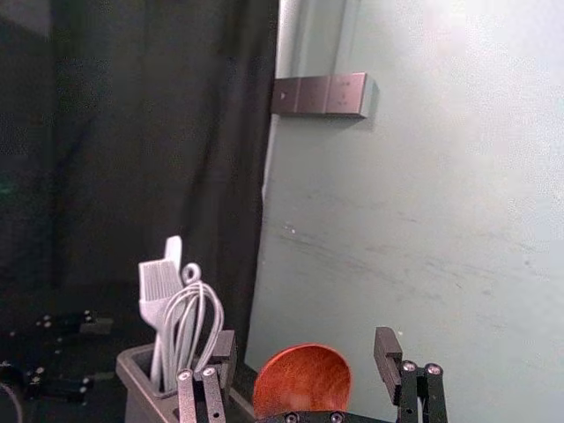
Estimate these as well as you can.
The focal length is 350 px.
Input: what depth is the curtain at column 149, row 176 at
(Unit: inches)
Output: about 32.1 inches
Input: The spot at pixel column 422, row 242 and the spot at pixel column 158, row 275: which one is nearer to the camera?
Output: the spot at pixel column 158, row 275
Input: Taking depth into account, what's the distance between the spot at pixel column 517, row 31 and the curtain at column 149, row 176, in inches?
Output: about 30.5 inches
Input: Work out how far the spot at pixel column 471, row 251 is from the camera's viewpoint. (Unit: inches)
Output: about 24.8 inches
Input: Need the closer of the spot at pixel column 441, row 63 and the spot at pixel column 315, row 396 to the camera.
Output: the spot at pixel column 315, row 396
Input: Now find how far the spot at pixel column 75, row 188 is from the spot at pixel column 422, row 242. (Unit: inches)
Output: about 28.6 inches
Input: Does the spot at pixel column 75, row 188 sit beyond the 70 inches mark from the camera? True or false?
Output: false
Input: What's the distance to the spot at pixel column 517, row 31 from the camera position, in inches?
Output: about 22.5 inches
